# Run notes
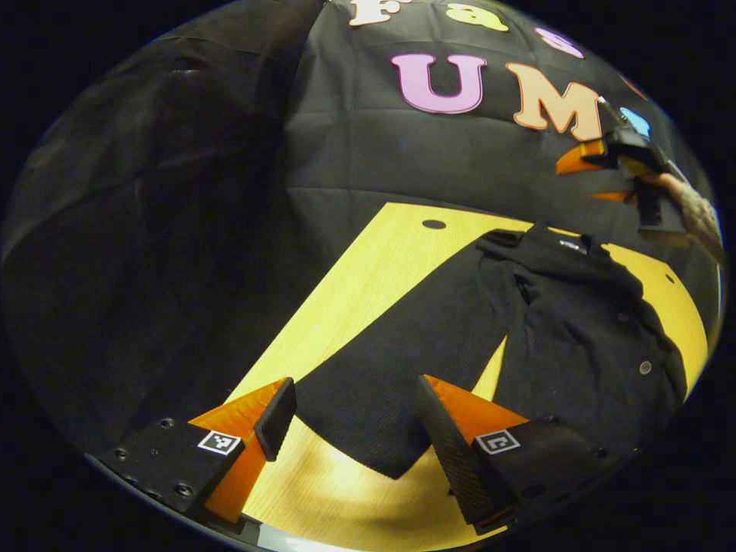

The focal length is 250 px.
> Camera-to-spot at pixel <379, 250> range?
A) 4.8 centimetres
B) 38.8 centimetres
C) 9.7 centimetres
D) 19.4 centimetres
B
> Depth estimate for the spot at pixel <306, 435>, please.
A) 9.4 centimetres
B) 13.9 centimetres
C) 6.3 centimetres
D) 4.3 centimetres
B
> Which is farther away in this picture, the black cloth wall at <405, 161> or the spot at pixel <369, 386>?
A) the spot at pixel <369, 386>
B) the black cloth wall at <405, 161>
B
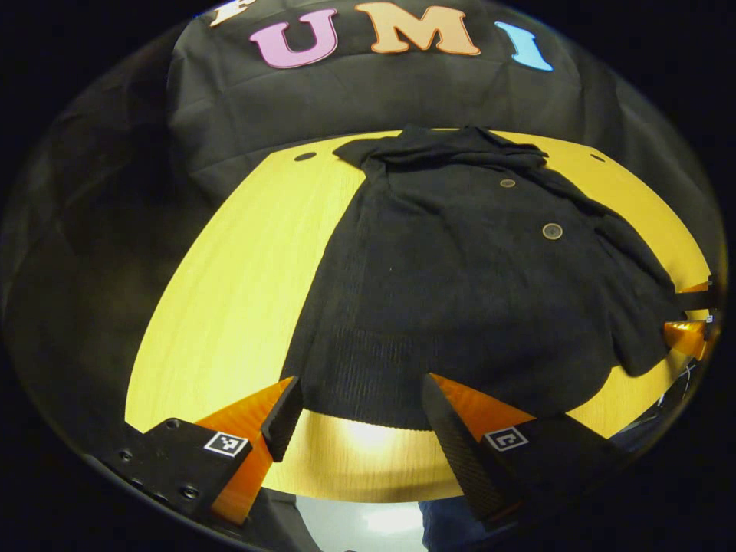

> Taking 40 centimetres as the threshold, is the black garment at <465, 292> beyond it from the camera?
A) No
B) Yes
A
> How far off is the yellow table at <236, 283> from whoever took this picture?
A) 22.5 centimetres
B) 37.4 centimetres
A
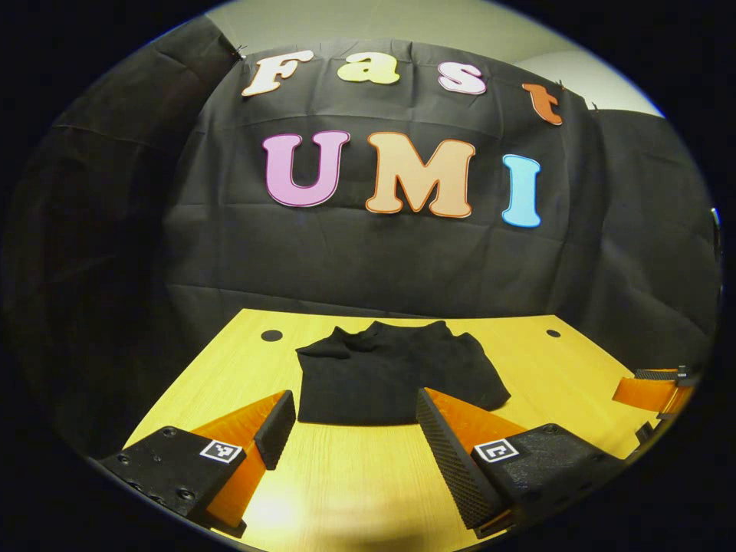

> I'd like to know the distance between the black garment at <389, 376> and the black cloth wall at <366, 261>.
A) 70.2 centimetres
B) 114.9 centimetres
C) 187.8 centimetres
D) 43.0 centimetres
D
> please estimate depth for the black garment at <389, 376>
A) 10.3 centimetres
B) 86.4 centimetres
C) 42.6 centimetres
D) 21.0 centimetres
C
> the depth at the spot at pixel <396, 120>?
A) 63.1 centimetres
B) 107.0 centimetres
A
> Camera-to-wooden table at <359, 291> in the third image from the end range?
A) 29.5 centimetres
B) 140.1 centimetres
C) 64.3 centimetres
A
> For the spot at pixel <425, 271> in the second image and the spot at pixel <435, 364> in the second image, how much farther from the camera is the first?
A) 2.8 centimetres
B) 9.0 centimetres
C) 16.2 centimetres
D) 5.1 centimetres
D
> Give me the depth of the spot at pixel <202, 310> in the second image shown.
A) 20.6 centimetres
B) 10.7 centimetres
A
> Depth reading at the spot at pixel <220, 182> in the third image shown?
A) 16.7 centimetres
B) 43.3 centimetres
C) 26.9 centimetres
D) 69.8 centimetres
D
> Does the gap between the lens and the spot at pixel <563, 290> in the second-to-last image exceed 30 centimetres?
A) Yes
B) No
B
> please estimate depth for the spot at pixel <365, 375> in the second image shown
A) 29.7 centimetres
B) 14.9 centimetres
B
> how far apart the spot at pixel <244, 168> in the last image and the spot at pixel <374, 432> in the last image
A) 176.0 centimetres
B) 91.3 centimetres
B
